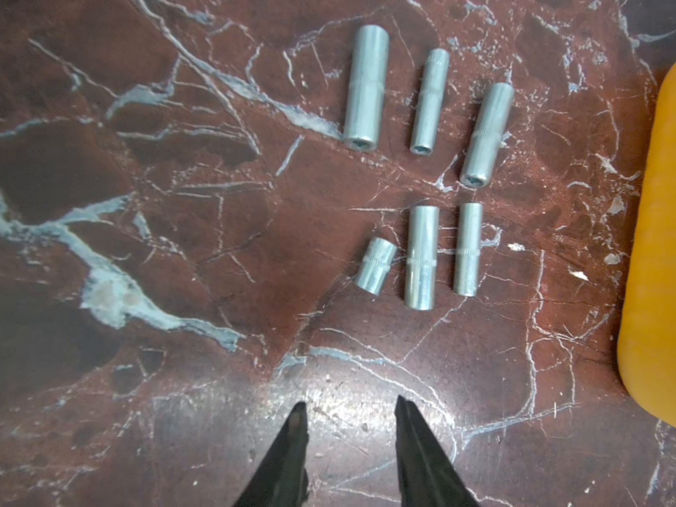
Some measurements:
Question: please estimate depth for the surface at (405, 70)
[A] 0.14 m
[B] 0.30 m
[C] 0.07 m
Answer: [A] 0.14 m

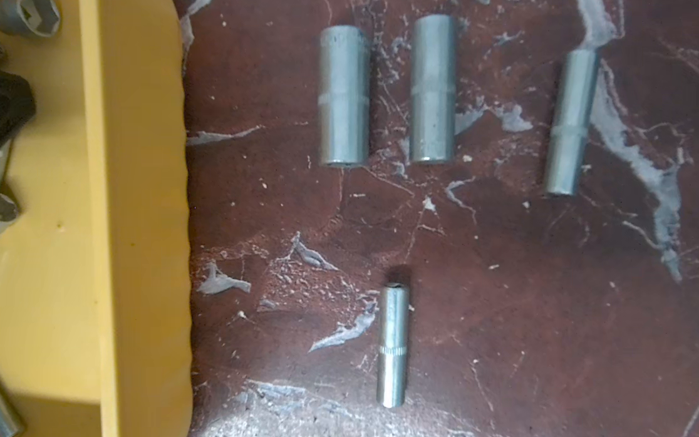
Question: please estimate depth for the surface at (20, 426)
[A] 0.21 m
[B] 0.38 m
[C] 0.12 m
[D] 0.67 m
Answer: [A] 0.21 m

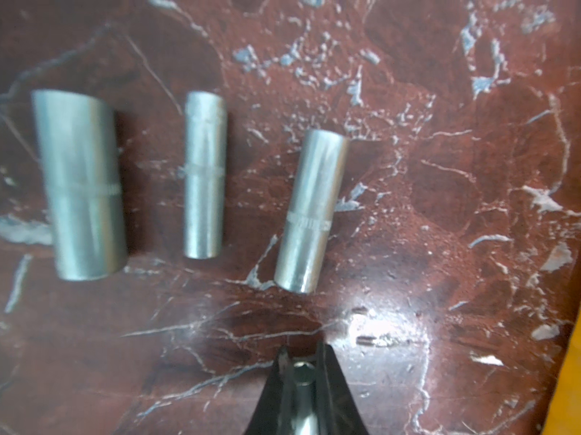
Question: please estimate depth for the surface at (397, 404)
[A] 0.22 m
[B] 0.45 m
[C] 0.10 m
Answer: [C] 0.10 m

